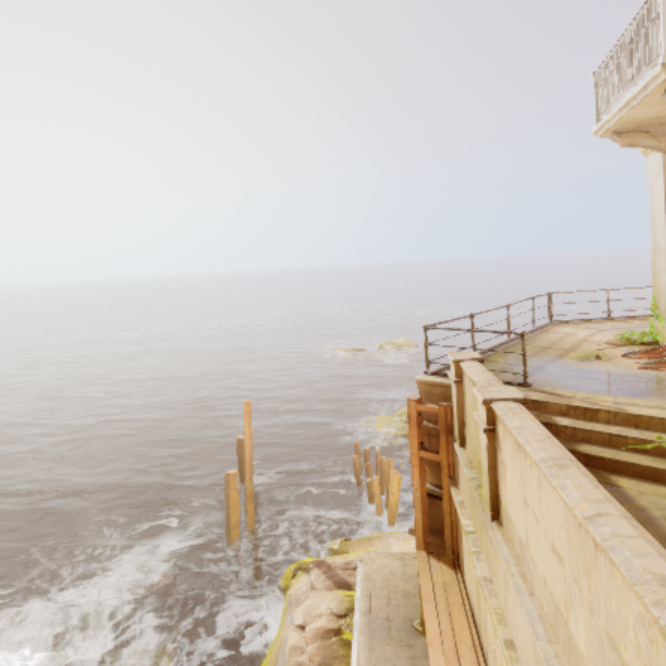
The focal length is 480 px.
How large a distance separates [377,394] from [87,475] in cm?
2247

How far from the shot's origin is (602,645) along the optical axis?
3526 mm

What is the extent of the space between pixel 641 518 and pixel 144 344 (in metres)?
76.9

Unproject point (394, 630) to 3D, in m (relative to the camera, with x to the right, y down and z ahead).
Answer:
(1.19, 5.93, 10.56)

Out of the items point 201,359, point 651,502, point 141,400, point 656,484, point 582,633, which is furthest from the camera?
point 201,359

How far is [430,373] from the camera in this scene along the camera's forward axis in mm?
9910

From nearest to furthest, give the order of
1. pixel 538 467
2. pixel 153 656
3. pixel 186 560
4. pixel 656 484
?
1. pixel 538 467
2. pixel 656 484
3. pixel 153 656
4. pixel 186 560

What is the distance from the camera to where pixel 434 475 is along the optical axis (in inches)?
398

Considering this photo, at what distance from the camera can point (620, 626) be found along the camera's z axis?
10.6 feet

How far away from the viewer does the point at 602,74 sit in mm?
8717

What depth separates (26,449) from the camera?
32.3 meters

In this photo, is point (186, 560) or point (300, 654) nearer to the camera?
point (300, 654)

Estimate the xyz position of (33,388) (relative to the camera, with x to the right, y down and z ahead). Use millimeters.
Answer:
(-31478, 5583, 49709)

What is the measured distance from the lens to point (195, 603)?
17.3 metres

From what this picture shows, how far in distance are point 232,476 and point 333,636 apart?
301 inches

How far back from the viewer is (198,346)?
7077cm

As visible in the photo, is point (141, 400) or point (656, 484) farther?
point (141, 400)

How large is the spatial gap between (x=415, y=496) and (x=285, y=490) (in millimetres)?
16341

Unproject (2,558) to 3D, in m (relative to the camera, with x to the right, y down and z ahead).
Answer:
(-13.64, 9.14, 20.26)

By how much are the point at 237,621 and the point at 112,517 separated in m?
9.95

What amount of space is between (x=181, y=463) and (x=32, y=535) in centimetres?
847

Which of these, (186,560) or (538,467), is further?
(186,560)

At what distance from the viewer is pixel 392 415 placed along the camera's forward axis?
33.0 meters
